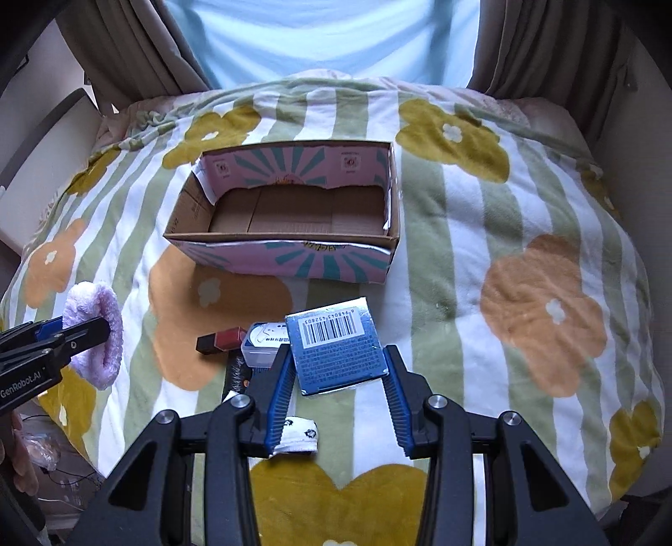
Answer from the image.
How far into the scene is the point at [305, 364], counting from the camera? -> I'd say 10.0 cm.
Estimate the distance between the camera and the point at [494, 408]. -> It's roughly 26.1 cm from the lens.
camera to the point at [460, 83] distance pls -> It's 66.5 cm away.
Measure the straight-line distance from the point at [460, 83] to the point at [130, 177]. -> Best guess: 115.1 cm.
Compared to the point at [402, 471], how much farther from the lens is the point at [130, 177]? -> Around 25.1 cm, I think.
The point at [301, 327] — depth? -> Somewhere near 10.7 cm.
